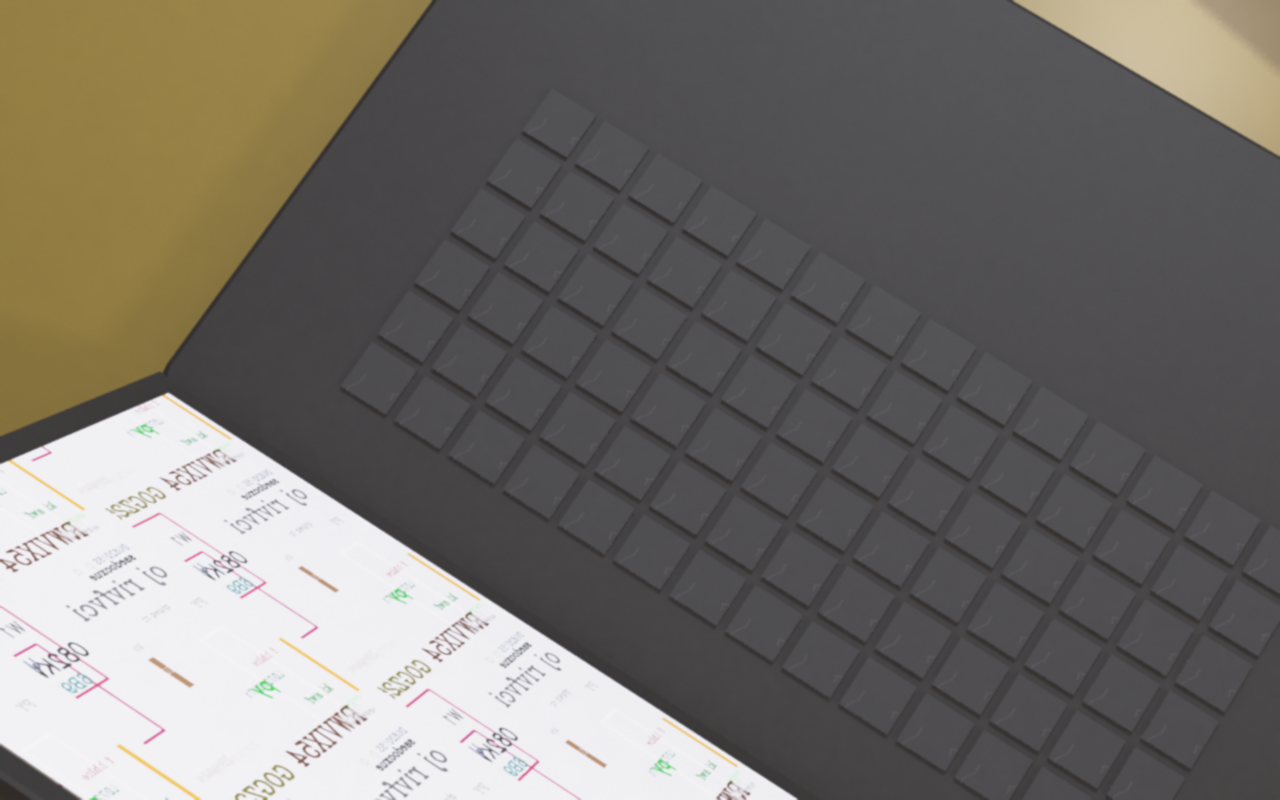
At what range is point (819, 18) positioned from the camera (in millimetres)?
834

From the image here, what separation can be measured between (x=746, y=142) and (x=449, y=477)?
13.5 cm

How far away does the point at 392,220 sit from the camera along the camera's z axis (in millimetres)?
817

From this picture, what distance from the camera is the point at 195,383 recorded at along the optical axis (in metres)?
0.804

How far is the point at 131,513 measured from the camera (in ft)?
2.356

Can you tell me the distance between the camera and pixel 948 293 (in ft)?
2.655

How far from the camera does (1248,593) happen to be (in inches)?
30.82

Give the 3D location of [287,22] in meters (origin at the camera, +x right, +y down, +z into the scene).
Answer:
(-0.109, -0.116, 0.848)

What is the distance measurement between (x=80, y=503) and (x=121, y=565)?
2.7 centimetres

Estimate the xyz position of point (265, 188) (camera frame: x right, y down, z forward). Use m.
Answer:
(-0.113, -0.064, 0.833)

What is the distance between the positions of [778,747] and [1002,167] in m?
0.187

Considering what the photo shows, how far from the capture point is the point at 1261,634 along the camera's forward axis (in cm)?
77.9

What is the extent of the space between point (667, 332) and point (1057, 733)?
161 mm

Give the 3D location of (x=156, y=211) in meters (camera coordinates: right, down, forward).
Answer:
(-0.146, -0.057, 0.831)

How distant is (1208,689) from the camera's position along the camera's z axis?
77.5cm

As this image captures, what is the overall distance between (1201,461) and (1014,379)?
58 mm

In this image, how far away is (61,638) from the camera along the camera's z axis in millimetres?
646

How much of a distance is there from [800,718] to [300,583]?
148 millimetres
